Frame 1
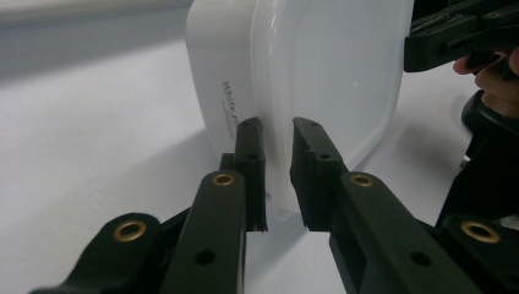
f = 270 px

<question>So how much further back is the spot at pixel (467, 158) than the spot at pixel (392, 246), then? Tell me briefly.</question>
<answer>Close to 25.0 centimetres.</answer>
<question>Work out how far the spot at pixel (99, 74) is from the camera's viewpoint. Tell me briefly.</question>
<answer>18.3 centimetres, roughly.</answer>
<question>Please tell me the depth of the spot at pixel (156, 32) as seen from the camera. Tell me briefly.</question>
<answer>About 22.4 centimetres from the camera.</answer>
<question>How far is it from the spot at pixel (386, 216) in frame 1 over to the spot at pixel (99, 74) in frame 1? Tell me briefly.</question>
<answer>That's roughly 19.7 centimetres.</answer>
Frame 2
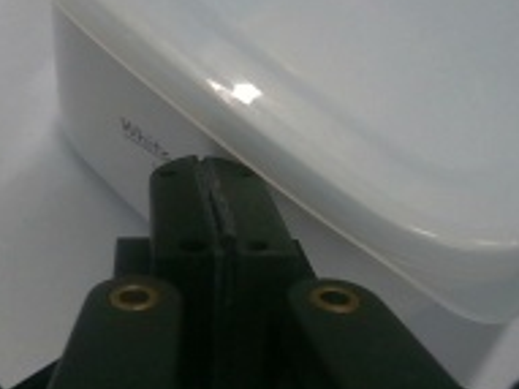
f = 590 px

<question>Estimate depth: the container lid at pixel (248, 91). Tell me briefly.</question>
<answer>It's 9.7 centimetres away.</answer>
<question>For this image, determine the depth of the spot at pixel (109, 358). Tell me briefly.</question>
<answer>6.4 centimetres, roughly.</answer>
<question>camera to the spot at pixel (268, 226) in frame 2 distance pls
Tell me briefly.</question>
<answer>9.0 centimetres.</answer>
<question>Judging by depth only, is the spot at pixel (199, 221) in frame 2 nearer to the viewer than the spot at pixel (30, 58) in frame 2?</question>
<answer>Yes</answer>
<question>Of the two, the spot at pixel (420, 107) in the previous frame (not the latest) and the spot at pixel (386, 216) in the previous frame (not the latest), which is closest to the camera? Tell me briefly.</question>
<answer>The spot at pixel (386, 216) in the previous frame (not the latest) is in front.</answer>
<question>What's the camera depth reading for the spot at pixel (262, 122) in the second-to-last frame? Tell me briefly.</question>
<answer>10.8 centimetres, roughly.</answer>
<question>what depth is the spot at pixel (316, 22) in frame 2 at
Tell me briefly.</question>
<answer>Its depth is about 10.9 centimetres.</answer>
